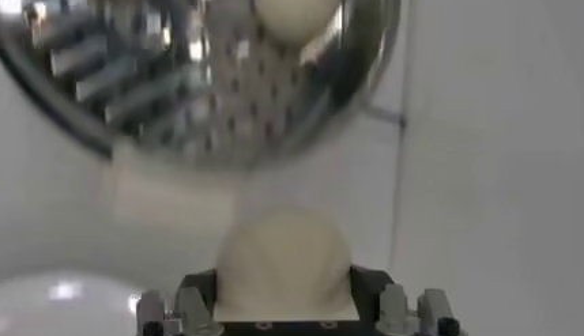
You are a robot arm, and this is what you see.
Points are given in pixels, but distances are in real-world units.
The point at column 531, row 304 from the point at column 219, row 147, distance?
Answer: My estimate is 33.5 centimetres.
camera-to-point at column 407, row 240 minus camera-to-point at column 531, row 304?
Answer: Looks like 15.3 centimetres.
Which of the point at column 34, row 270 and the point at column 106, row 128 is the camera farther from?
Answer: The point at column 34, row 270 is more distant.
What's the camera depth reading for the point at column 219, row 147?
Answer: Its depth is about 35.2 centimetres.
